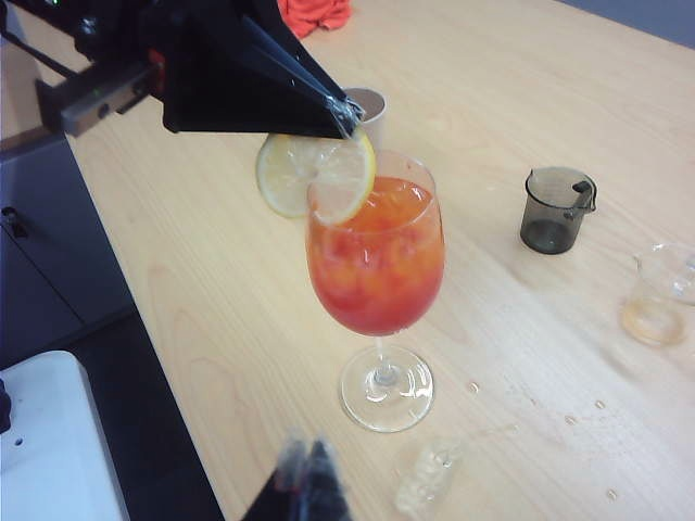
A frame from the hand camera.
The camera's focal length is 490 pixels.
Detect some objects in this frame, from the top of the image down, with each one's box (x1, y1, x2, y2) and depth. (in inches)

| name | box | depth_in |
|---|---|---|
| dark gray cabinet | [0, 137, 132, 353] | 41.5 |
| wine glass | [306, 151, 444, 432] | 9.2 |
| black plastic measuring cup | [520, 167, 597, 254] | 17.9 |
| clear glass pitcher | [621, 243, 695, 345] | 16.1 |
| white plastic stool | [0, 351, 129, 521] | 15.4 |

